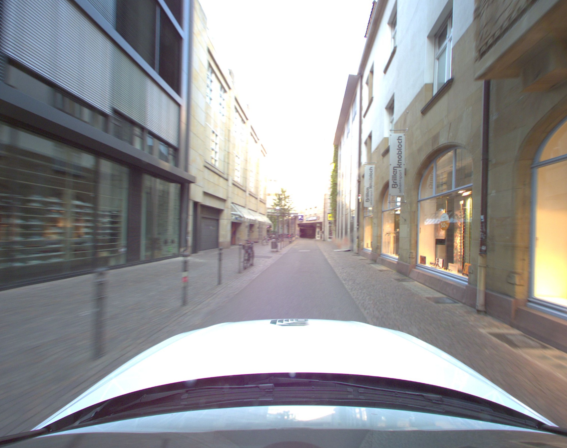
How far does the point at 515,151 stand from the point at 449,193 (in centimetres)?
217

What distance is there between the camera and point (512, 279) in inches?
147

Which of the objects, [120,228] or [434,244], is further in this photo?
[120,228]

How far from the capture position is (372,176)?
1210cm

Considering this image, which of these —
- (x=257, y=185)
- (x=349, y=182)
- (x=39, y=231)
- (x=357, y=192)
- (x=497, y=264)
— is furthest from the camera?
(x=257, y=185)

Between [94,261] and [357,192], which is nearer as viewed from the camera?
[94,261]

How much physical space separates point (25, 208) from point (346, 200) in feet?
64.0

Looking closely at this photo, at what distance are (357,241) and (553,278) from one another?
482 inches

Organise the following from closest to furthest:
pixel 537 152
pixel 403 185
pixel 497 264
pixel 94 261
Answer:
pixel 537 152, pixel 497 264, pixel 403 185, pixel 94 261

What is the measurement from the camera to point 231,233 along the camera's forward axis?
22.8 m

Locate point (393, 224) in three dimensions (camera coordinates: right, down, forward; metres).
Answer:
(5.41, 0.03, 11.43)

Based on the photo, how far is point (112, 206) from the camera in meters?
8.75

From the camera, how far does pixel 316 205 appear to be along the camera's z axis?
42.7 metres

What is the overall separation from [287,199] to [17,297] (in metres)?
33.6

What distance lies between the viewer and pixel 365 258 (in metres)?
13.5

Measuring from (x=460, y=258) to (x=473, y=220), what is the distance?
1467mm

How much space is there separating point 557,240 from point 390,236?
767 cm

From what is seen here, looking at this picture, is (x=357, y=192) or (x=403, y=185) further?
(x=357, y=192)

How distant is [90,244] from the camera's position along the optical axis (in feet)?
24.1

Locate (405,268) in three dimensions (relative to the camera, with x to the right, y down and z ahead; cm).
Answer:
(415, 149, 785)

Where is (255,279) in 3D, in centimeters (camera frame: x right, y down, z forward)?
(-90, 177, 749)

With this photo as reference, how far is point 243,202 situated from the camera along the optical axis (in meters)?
23.3

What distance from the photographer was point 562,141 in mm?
3722
